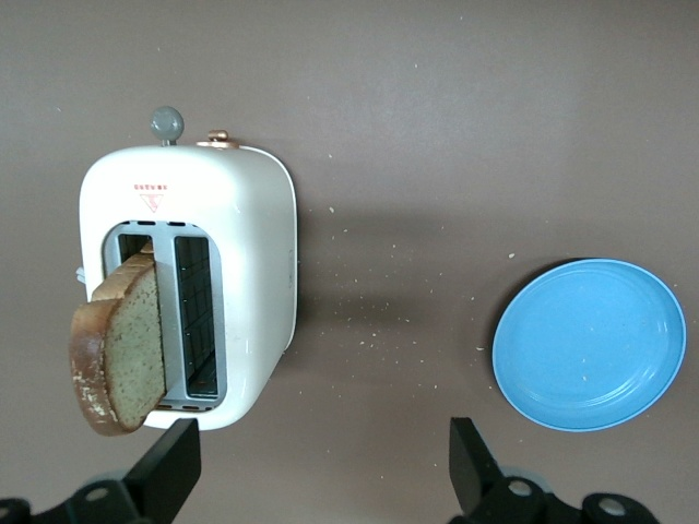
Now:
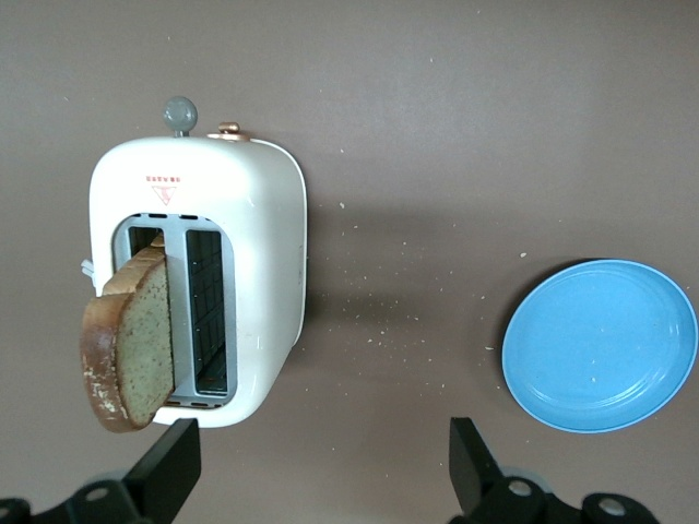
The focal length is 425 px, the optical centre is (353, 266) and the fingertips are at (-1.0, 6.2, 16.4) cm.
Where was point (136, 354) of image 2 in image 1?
[126, 359]
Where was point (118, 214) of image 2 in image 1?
[107, 222]
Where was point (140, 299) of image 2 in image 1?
[129, 305]
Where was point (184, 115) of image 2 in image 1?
[170, 124]
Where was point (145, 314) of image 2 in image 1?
[134, 319]
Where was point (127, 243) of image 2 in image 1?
[117, 250]
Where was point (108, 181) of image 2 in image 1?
[97, 190]
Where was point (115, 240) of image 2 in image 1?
[105, 247]
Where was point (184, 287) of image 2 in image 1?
[173, 292]
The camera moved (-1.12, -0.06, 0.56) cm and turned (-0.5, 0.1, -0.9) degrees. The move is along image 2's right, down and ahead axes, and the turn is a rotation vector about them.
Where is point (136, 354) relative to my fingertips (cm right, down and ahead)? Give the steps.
In image 1: (126, 359)
Lens distortion: small, but the point shifts too little to triangulate reliably
Depth ≈ 26.5 cm
Right of the camera ≈ -13.7 cm
Down from the camera ≈ 5.6 cm
Offset = (right, down, depth) - fingertips = (-13.7, 5.6, 26.5) - (-1.0, 6.2, 16.4) = (-12.7, -0.6, 10.1) cm
If I closed now, would that point be between the fingertips? no
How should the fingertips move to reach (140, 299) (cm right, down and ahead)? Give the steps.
In image 1: (129, 305)
Lens distortion: small, but the point shifts too little to triangulate reliably
Depth ≈ 26.7 cm
Right of the camera = (x - centre x) * depth / focal length = (140 - 353) * 26.7 / 425 = -13.4 cm
Down from the camera = (y - centre y) * depth / focal length = (299 - 266) * 26.7 / 425 = 2.1 cm
Offset = (right, down, depth) - fingertips = (-13.4, 2.1, 26.7) - (-1.0, 6.2, 16.4) = (-12.4, -4.1, 10.3) cm
If I closed now, would that point be between the fingertips? no
